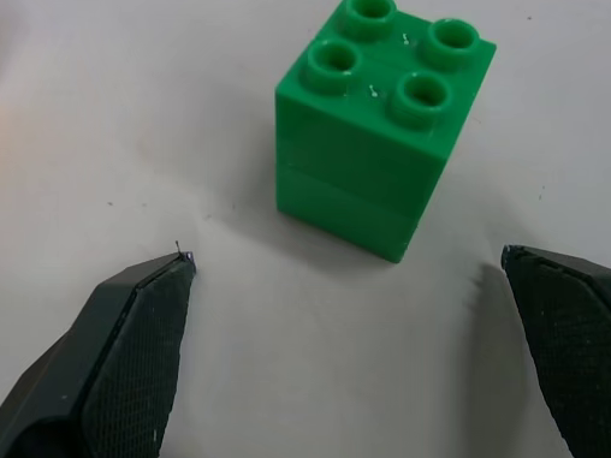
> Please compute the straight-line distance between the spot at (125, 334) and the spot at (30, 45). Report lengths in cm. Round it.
approx. 11 cm
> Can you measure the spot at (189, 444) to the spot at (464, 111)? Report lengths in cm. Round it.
approx. 8 cm
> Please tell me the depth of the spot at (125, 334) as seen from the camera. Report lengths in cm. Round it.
approx. 7 cm
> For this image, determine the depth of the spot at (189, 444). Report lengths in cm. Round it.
approx. 8 cm
